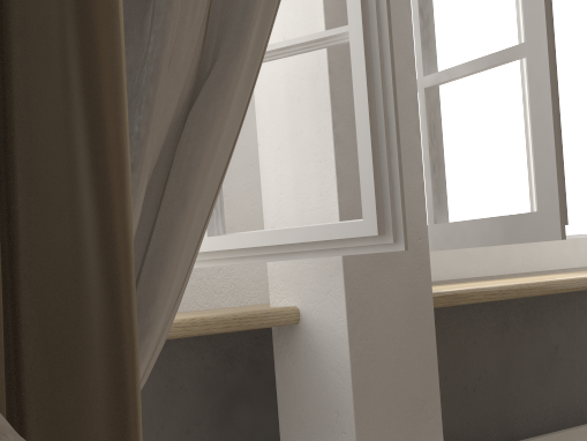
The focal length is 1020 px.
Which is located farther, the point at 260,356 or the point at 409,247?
the point at 260,356

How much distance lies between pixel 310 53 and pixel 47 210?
2.95ft

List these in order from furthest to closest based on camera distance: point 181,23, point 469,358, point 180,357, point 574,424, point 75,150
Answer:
point 574,424 → point 469,358 → point 180,357 → point 181,23 → point 75,150

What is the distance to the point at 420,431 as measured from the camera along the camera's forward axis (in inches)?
67.7

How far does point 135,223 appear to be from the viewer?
98 cm

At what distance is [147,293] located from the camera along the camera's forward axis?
100 centimetres

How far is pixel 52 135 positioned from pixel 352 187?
859mm

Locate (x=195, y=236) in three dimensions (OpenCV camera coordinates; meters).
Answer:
(-0.10, 0.02, 1.05)

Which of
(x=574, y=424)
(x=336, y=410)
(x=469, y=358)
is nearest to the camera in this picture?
(x=336, y=410)

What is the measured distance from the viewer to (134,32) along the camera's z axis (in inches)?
41.2

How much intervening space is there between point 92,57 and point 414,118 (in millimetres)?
990

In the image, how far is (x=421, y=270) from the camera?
1.75 metres

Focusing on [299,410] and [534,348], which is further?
[534,348]

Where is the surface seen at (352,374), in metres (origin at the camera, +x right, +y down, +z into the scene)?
(0.09, 0.25, 1.63)

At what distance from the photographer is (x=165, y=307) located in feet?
3.28

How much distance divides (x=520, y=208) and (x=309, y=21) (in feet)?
4.03

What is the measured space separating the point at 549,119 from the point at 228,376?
0.75m

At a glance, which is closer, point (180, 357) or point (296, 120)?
point (296, 120)

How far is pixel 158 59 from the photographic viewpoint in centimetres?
101

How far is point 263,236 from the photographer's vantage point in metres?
1.57

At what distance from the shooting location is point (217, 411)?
1.90m

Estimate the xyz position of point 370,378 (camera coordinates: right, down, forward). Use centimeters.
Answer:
(13, 26, 166)

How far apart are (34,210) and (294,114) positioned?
0.90 metres
